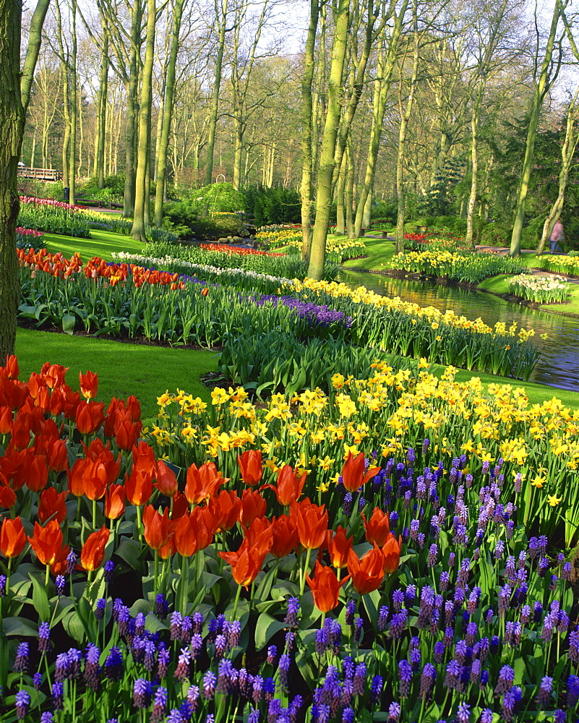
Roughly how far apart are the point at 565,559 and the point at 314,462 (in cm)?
135

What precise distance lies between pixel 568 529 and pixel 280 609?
182 centimetres

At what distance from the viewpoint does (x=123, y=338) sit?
25.2ft

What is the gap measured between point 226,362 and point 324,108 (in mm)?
25268

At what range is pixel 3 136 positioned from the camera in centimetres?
386

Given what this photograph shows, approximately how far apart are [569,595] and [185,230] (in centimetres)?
2674

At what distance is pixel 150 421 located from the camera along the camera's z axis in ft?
13.9

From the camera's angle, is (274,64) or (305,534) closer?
(305,534)

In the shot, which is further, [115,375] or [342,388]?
[115,375]

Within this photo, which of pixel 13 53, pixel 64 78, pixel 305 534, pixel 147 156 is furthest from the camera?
pixel 64 78

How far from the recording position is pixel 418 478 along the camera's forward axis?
282 cm

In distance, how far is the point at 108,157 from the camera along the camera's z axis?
226 ft

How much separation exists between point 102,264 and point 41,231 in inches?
429

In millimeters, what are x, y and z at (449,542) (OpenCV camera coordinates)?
(687, 779, 2602)

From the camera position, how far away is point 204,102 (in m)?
56.3

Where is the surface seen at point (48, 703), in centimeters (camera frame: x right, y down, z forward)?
(-67, 95, 168)

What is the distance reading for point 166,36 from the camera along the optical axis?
31.6 metres

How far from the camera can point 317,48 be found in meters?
31.6

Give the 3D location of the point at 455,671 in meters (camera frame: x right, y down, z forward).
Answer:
(0.41, 0.76, 1.49)

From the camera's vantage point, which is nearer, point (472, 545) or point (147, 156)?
point (472, 545)

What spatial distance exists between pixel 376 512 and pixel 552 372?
8508 millimetres

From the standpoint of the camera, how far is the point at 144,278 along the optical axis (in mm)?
8453

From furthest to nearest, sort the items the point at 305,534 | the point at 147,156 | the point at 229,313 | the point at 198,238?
the point at 198,238 → the point at 147,156 → the point at 229,313 → the point at 305,534
